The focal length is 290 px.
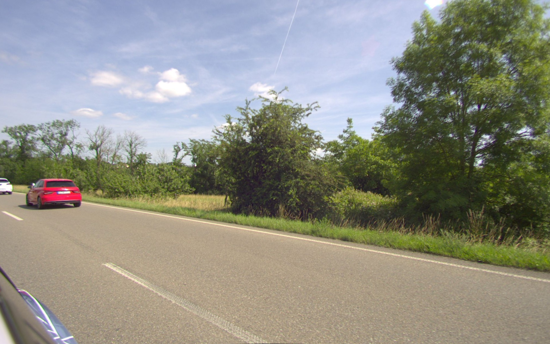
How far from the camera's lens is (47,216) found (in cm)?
1168

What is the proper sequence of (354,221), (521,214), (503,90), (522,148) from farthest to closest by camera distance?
1. (354,221)
2. (521,214)
3. (522,148)
4. (503,90)

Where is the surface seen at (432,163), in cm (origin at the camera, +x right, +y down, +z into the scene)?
(763, -33, 1345)

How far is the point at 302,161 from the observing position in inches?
470

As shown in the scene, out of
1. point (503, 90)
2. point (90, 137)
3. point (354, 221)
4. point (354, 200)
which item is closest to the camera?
point (503, 90)

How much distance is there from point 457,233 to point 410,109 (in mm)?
6658

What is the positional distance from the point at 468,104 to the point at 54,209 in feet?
60.1

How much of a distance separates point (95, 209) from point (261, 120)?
9347 millimetres

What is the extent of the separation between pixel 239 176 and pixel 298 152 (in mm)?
3595

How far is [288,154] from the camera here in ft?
38.7

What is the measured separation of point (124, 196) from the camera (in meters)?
23.5

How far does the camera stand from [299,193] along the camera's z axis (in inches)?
475

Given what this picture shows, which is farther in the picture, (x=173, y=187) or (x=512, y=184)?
(x=173, y=187)

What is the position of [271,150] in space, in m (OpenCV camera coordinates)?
(0.01, -0.85, 12.06)

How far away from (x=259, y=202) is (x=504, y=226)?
397 inches

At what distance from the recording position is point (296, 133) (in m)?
11.3

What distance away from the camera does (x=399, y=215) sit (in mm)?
15468

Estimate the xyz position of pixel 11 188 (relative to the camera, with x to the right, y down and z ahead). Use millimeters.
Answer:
(-21992, 1468, 24249)

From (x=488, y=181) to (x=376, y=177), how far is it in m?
12.2

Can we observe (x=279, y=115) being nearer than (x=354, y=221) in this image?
Yes

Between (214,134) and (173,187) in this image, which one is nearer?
(214,134)

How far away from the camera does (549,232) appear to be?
10179 mm

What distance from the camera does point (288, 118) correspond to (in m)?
11.4
